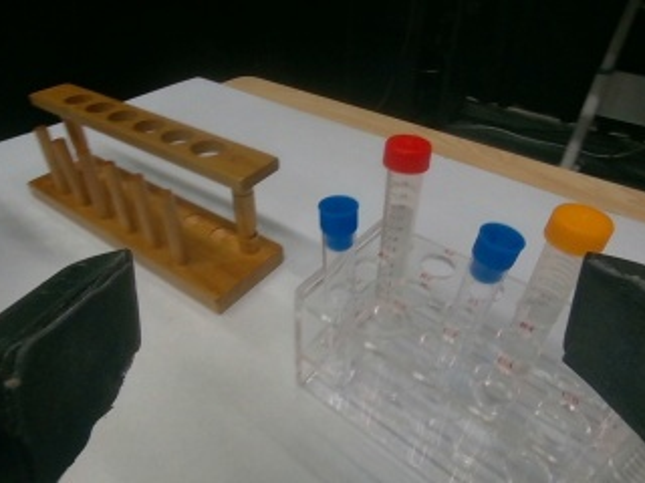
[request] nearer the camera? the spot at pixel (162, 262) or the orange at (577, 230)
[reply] It's the orange at (577, 230).
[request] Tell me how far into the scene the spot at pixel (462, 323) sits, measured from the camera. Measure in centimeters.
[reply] Somewhere near 19.1 centimeters.
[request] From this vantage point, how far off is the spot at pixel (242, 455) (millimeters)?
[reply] Estimated at 211 millimeters.
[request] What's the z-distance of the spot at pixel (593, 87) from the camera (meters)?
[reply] It's about 1.468 meters away.
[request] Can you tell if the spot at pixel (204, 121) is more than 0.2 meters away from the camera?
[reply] yes
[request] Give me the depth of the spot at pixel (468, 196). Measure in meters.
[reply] It's about 0.401 meters away.
